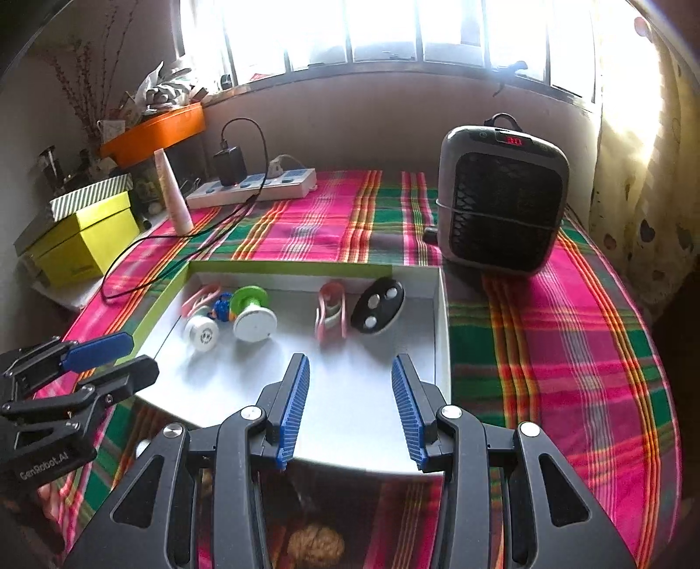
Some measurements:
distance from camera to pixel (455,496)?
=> Close to 45 millimeters.
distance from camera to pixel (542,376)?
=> Close to 154 millimeters.
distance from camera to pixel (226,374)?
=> Close to 185 millimeters.
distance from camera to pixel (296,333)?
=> Close to 208 millimeters.
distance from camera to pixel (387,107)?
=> Close to 436 millimeters.
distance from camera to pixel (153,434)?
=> Close to 146 millimeters.
